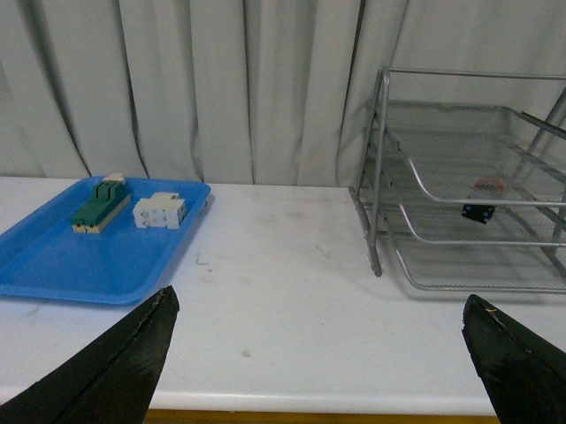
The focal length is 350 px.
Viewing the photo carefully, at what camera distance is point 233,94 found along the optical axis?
0.62 meters

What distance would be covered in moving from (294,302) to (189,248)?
0.19 m

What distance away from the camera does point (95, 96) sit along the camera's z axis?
630mm

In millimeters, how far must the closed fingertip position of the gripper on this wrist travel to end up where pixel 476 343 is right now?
45

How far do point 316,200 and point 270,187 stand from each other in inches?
4.11

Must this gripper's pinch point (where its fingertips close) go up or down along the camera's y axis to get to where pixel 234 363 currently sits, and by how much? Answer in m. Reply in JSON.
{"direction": "down", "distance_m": 0.134}

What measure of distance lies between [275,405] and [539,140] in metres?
0.52

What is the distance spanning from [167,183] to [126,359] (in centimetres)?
63.0

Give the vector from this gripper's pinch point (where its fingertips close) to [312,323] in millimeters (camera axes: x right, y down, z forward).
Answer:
(27, 107, 323)

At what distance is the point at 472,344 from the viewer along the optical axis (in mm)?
93

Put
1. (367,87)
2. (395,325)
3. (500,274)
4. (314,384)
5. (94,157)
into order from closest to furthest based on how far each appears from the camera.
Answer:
(314,384) < (395,325) < (500,274) < (367,87) < (94,157)

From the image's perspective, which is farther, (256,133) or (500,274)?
(256,133)

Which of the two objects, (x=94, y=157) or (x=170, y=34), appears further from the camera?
(x=94, y=157)

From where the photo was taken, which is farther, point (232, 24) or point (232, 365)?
point (232, 24)

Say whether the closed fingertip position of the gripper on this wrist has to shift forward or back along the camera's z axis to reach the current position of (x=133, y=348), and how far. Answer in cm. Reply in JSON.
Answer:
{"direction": "back", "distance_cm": 2.5}

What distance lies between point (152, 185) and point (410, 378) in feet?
1.76

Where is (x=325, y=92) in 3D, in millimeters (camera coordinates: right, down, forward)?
(76, -219, 617)

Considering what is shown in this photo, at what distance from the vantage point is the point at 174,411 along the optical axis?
0.34m

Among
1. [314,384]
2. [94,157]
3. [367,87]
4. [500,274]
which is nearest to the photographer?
[314,384]

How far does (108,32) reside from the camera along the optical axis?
572 mm

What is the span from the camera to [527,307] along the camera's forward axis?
46.1 cm

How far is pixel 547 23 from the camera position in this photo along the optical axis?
56.0 cm

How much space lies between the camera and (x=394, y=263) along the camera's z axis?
528 mm

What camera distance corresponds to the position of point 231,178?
28.54 inches

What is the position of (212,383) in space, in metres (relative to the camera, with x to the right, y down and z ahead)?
(-0.070, 0.168, 0.353)

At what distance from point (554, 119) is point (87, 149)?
82.6 cm

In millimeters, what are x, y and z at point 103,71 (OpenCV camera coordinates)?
(-310, -252, 607)
